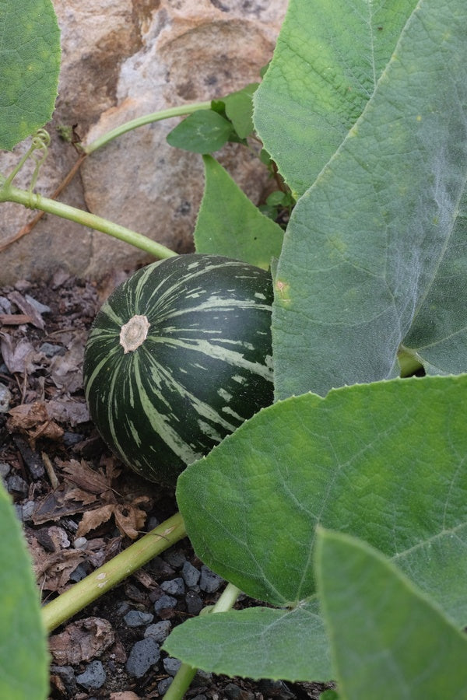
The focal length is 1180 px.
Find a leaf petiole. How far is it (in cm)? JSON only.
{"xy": [145, 121], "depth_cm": 106.4}
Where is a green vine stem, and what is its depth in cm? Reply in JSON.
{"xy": [114, 572], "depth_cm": 84.4}
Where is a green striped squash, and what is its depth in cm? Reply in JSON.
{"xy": [179, 361], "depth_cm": 87.2}
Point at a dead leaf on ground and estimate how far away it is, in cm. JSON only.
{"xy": [121, 516], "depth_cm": 90.8}
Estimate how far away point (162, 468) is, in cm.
88.7
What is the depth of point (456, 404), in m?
0.70
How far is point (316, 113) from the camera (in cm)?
88.4
